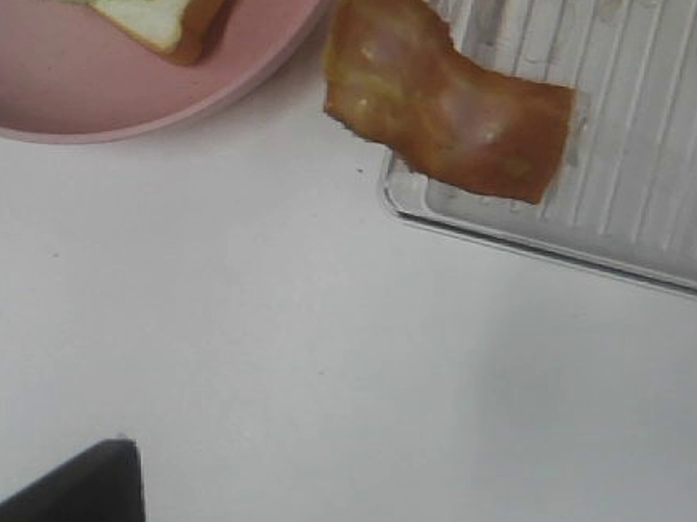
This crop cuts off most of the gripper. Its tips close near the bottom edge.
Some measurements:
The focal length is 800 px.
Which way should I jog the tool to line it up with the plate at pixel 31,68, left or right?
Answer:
Left.
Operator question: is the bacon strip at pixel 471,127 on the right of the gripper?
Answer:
Yes.
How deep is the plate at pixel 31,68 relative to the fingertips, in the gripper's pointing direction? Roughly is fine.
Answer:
20cm.
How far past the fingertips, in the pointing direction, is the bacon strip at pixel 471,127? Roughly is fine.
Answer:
17cm.
